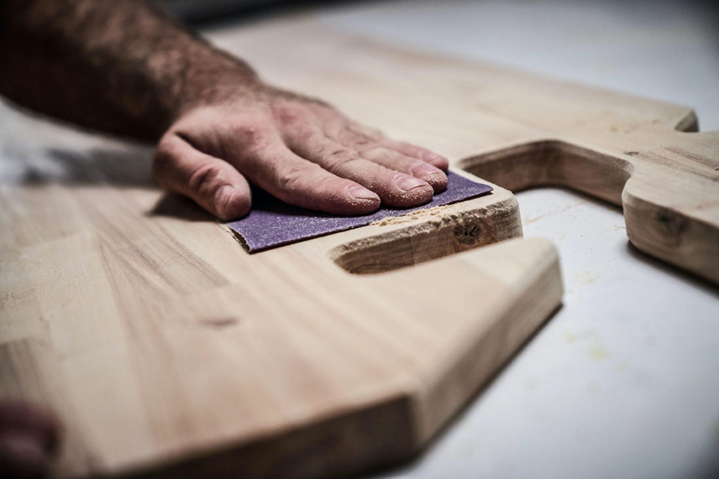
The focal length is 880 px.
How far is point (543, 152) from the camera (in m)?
0.51
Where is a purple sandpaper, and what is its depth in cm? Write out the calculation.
Pixel: (313, 224)
Endpoints: (233, 230), (490, 189)
Span in pixels = sqrt((490 - 233)**2 + (230 - 189)**2) = 260 px
Real span ~ 13.0 cm
Depth = focal length * real span / span in pixels = 880 * 13.0 / 260 = 44.0 cm
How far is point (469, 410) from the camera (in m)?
0.35
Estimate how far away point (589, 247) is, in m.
0.43
